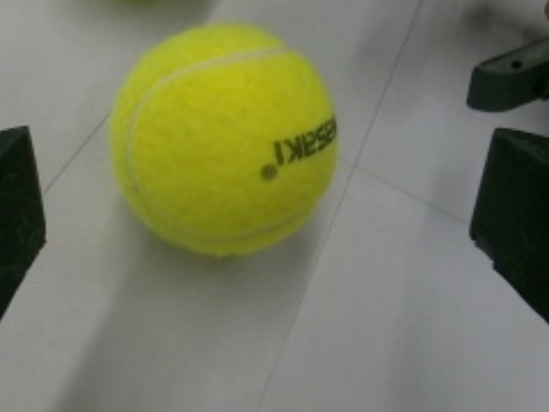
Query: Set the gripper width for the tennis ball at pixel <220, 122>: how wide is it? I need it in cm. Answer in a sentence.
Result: To fit around the tennis ball at pixel <220, 122>, the fingers should spread 6.1 centimetres.
